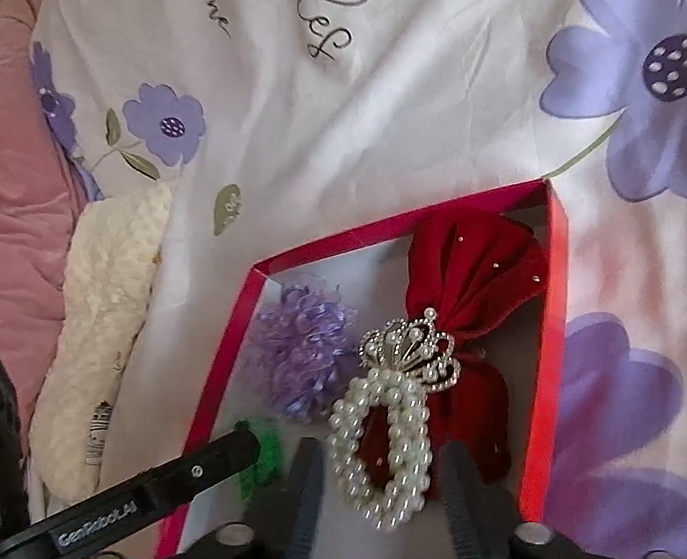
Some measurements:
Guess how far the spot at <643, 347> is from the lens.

roughly 134 mm

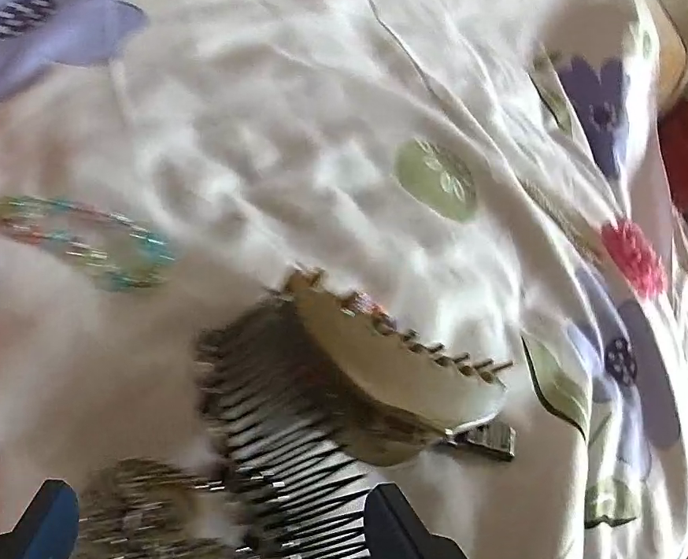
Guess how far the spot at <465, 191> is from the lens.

roughly 331 mm

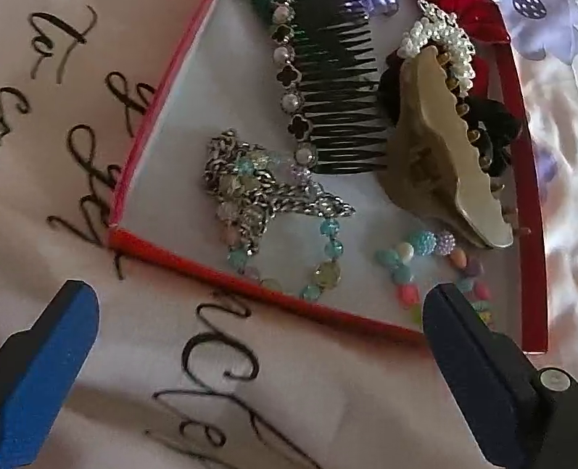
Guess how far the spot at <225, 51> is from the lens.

roughly 208 mm

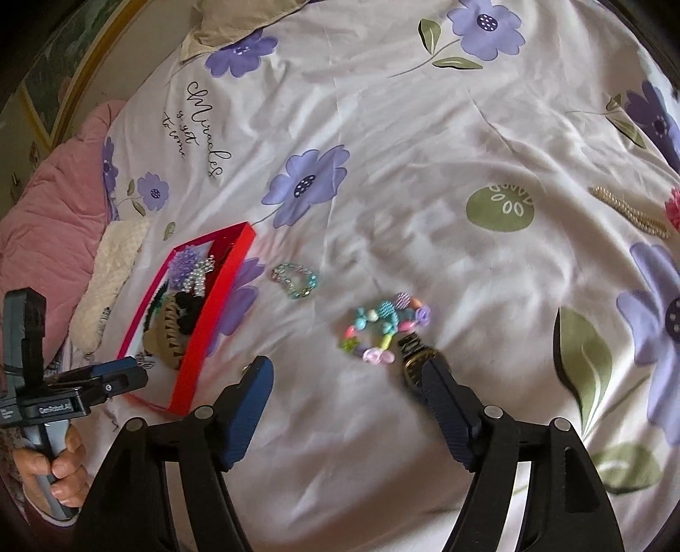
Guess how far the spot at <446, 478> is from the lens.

roughly 101 mm

